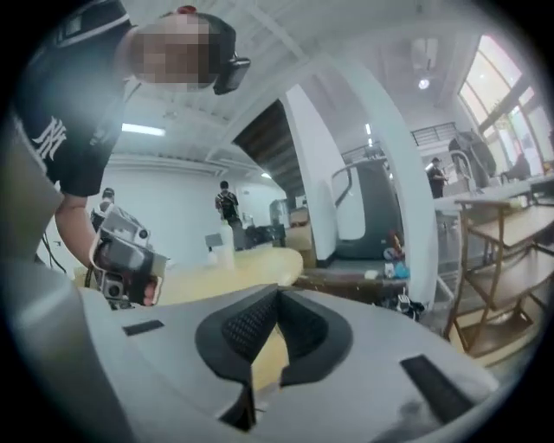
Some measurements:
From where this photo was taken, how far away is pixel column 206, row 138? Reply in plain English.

That's 2.13 metres.

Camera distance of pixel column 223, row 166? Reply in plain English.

Close to 3.00 metres.

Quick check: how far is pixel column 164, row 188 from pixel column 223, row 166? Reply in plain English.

Around 1.46 metres.

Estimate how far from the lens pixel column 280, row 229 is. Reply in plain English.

1.28 metres.

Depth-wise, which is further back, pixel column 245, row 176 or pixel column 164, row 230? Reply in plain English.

I think pixel column 245, row 176.

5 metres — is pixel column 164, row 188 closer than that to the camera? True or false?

True

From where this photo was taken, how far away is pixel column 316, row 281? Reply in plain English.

I'd estimate 1.14 metres.

